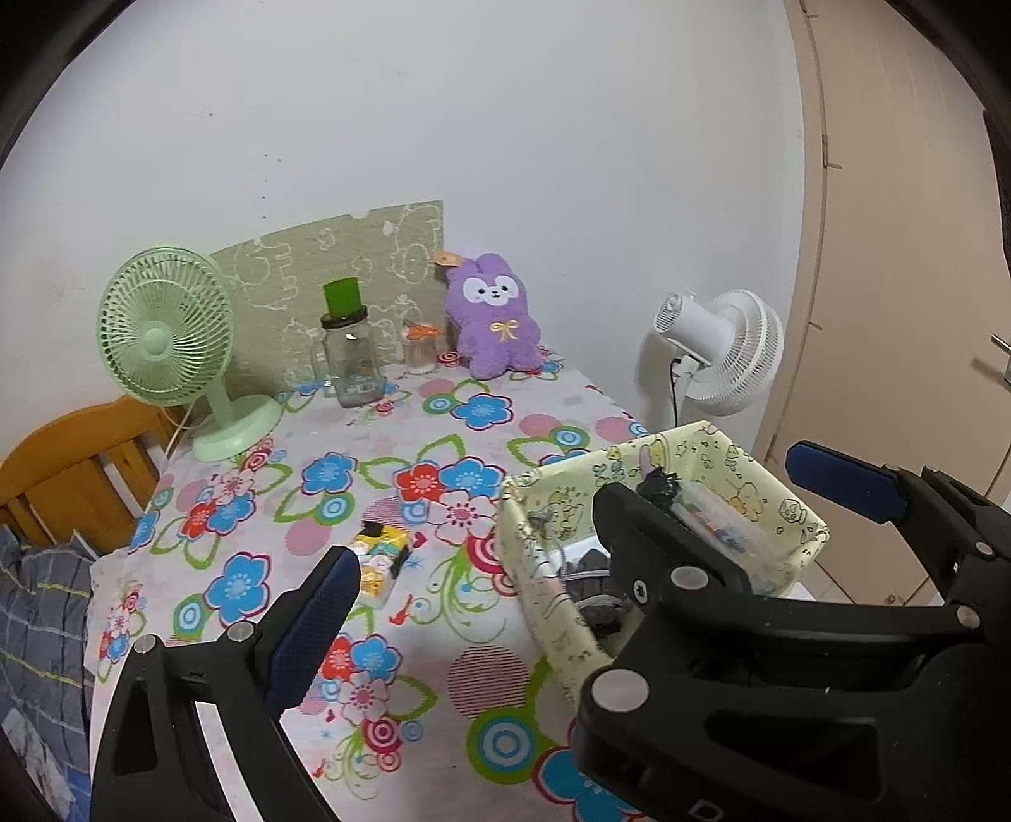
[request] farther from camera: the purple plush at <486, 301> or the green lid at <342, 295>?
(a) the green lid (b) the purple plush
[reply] (b) the purple plush
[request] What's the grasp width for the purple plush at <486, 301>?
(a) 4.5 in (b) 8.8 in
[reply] (a) 4.5 in
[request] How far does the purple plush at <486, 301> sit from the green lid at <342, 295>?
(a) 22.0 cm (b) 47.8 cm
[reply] (a) 22.0 cm
